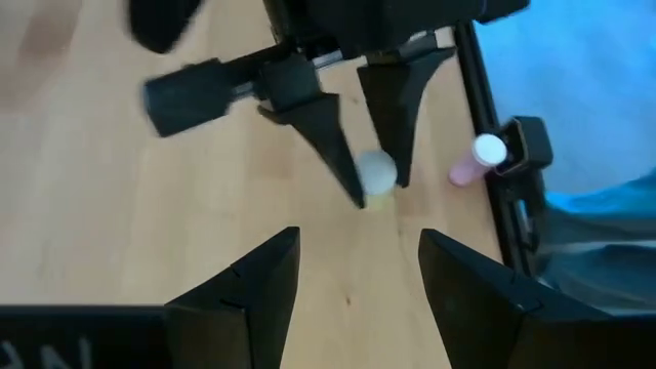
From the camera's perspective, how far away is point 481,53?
0.384 metres

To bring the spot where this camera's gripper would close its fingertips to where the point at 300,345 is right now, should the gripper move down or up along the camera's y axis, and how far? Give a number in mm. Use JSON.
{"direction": "down", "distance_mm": 108}

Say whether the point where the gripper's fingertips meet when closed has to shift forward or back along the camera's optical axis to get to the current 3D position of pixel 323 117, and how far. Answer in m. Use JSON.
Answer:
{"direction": "forward", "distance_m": 0.041}

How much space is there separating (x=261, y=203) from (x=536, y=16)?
1.895m

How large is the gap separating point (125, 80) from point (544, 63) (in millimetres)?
1743

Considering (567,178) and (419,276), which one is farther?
(567,178)

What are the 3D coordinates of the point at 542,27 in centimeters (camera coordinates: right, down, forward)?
(102.8, -78.0, 159.2)

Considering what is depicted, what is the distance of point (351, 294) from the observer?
0.926 ft

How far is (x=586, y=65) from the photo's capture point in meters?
1.540

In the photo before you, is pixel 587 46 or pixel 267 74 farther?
pixel 587 46

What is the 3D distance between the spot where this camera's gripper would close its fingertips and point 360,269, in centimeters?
18.9

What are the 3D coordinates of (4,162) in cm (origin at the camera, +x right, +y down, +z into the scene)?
(-29.8, -2.3, 29.9)

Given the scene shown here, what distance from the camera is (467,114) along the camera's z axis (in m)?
0.358

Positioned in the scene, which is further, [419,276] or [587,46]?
[587,46]

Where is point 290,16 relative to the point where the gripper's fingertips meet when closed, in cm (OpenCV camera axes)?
(-2.6, -8.7, 2.1)

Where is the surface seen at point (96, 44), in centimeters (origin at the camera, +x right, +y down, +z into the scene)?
(-25.1, -15.4, 35.2)

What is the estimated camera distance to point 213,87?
12.7cm

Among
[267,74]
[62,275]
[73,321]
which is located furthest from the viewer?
[62,275]

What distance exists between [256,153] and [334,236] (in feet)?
0.361

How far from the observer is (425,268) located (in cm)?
9.9

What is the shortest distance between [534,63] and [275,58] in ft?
5.741

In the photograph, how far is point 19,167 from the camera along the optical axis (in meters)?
0.299

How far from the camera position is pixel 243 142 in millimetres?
325

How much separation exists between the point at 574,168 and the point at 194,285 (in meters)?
1.543

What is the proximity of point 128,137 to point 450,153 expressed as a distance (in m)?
0.319

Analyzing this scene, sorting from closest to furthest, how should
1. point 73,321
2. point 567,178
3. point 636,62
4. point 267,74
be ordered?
point 73,321, point 267,74, point 567,178, point 636,62

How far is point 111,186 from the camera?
0.300 m
